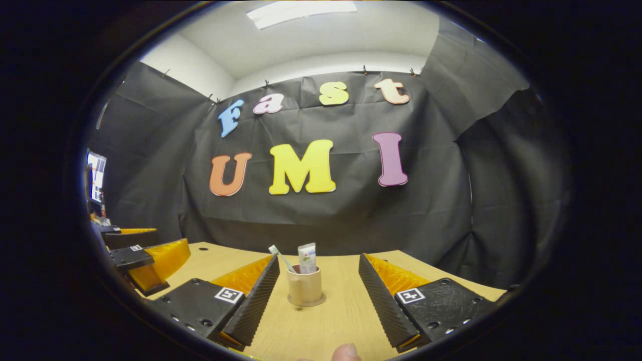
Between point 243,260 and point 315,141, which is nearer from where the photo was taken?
point 243,260

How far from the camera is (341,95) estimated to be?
35.91 inches

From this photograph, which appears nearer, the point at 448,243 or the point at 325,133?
the point at 448,243

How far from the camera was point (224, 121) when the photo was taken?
110.2 cm

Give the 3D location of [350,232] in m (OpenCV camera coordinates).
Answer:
(0.135, 0.268, 0.746)

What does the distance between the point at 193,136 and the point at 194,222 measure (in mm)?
896

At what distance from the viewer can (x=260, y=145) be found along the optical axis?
945 mm

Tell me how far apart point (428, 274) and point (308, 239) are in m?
0.593

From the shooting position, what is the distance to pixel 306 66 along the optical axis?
5.226 ft

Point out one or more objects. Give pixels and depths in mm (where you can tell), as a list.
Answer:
- white toothpaste (307, 257): 313 mm
- counter (321, 326)
- matching tan coaster (306, 302): 281 mm

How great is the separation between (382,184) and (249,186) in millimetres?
748

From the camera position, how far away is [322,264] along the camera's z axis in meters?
0.586

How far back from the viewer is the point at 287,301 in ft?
0.940

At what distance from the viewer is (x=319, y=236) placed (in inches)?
30.09

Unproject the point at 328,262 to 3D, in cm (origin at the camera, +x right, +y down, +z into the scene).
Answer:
(2.3, 37.8, 61.0)

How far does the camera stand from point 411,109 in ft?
2.429

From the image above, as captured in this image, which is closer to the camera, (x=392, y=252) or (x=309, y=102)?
(x=392, y=252)

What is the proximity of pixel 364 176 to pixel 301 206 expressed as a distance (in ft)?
1.184
